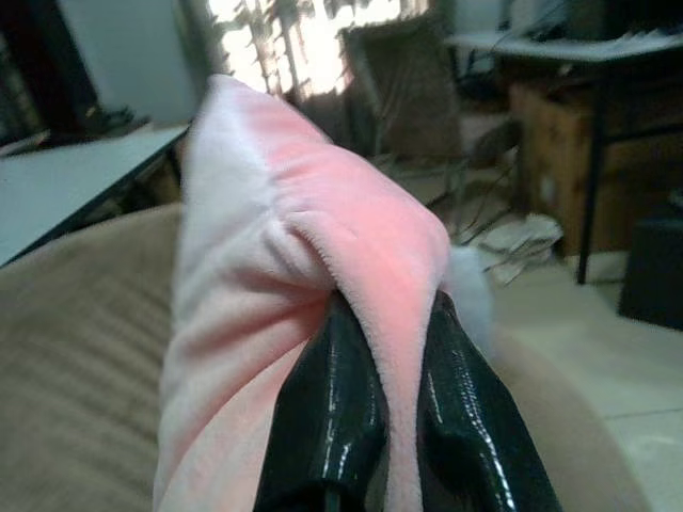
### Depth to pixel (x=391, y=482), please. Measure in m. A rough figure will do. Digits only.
0.06

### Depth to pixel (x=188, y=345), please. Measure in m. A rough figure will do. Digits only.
0.14

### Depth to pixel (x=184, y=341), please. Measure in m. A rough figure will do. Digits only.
0.14

